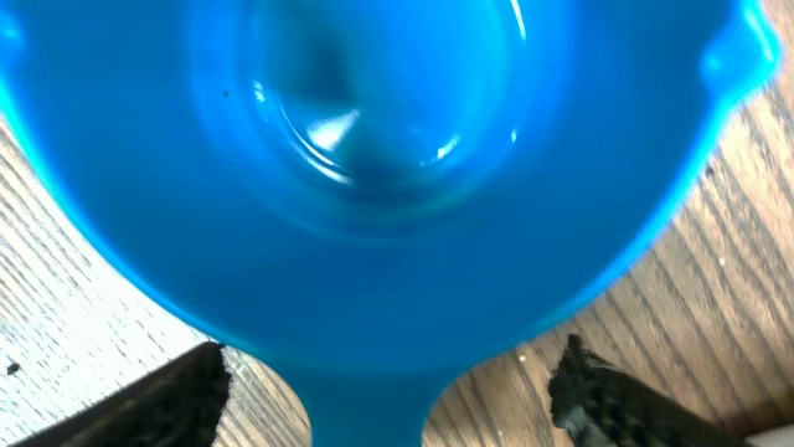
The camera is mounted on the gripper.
Q: Report the depth value at the blue scoop. Give it in millimetres. Roughly is fine.
A: That's 96 millimetres.
Q: Relative to my fingertips, how far to the side is the blue scoop? Give it in millimetres. Roughly is fine.
A: My estimate is 6 millimetres to the left.
Q: From the end effector's own viewpoint, up or down to point at the blue scoop?
A: It's up.
